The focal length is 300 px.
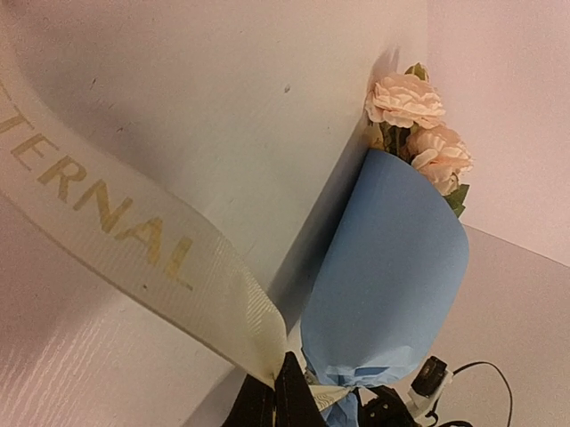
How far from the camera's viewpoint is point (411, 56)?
33.5 cm

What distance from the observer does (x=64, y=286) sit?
79 mm

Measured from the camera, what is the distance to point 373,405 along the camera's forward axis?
0.331 metres

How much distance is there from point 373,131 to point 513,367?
2.677ft

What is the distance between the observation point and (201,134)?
0.361 ft

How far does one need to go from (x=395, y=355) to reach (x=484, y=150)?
571 mm

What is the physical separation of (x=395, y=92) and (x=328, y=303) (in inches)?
7.69

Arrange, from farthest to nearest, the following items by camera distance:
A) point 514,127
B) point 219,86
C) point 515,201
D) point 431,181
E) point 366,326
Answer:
point 515,201 → point 514,127 → point 431,181 → point 366,326 → point 219,86

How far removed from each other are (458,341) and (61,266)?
898 millimetres

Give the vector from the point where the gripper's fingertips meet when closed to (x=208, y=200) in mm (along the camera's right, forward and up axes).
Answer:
(-29, 32, 55)

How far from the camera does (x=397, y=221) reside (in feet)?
0.770

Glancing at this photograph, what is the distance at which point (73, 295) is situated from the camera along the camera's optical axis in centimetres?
8.3

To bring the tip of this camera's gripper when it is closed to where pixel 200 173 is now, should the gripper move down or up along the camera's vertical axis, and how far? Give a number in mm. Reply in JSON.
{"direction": "up", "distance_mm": 66}

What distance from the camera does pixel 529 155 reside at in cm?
49.3

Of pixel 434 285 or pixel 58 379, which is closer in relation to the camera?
pixel 58 379

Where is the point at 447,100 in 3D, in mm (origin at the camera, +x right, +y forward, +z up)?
(351, 533, 223)

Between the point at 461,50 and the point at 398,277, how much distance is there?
449mm

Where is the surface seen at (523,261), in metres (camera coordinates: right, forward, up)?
(0.755, 0.711, -0.166)

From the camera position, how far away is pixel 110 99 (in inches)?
2.95

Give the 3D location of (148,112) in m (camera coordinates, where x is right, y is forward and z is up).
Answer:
(-0.041, 0.088, 0.030)

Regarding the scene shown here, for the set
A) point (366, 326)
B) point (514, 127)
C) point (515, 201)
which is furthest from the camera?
point (515, 201)

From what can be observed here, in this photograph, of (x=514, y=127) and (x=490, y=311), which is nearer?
(x=514, y=127)

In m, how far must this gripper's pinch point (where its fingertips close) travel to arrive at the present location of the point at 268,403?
0.027

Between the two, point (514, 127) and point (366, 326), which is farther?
point (514, 127)

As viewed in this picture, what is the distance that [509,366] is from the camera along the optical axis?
586 millimetres

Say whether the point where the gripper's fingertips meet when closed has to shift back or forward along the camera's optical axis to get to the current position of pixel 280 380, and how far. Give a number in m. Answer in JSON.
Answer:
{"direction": "back", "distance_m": 0.019}

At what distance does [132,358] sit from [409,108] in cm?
27.4
